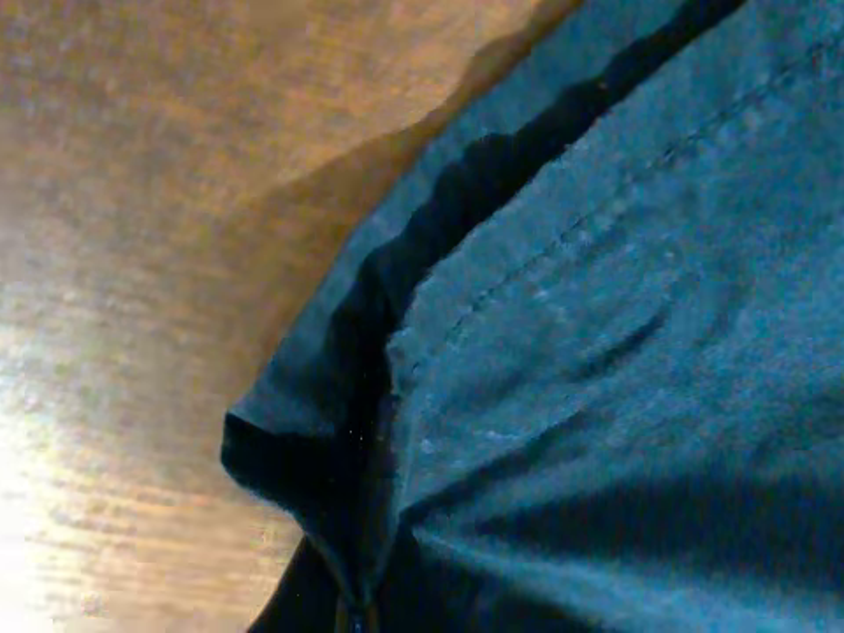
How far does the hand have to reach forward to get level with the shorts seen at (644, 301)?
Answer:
Looks like 0.4 inches.
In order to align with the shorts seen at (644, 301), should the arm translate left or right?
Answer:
I'm going with right.
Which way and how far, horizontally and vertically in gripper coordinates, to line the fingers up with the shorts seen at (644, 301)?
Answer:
It's 1.8 inches right and 1.4 inches up in the gripper's frame.
